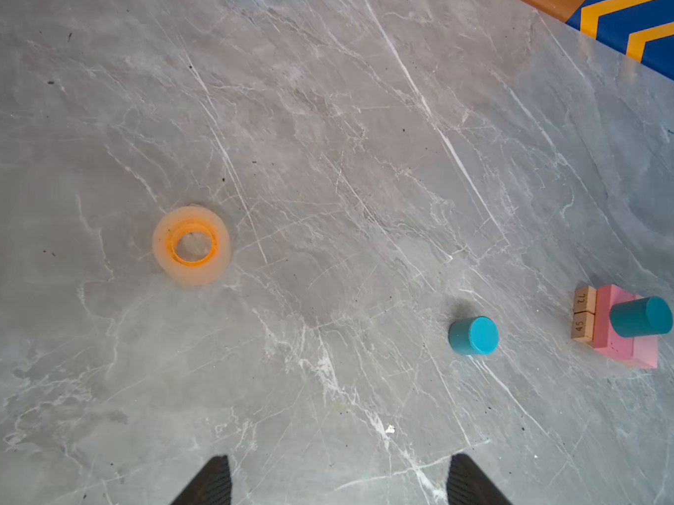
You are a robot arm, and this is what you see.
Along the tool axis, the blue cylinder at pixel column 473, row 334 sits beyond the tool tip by 15.9 centimetres.
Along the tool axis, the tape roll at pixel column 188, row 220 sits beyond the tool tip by 17.7 centimetres.
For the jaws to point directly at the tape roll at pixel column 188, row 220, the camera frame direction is up.
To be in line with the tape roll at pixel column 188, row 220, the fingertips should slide 10.7 centimetres to the left.
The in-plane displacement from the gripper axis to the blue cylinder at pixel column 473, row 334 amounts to 10.9 centimetres to the right and 6.5 centimetres down.
